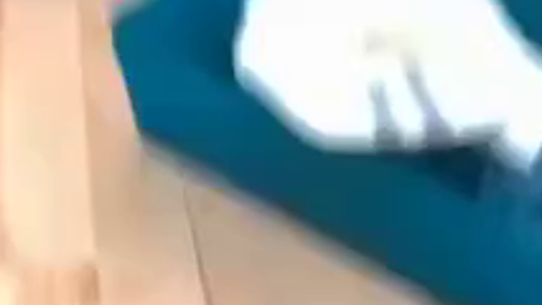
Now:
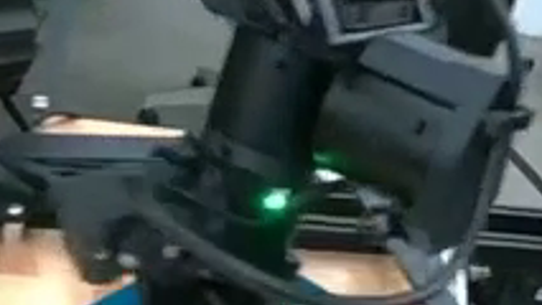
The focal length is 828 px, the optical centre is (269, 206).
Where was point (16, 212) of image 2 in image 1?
out of view
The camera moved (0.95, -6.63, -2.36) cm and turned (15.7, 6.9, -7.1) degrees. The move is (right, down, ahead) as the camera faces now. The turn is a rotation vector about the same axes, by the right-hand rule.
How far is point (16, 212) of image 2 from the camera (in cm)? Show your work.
Same point in image 1: out of view, so can't triangulate
Estimated depth ≈ 58.8 cm
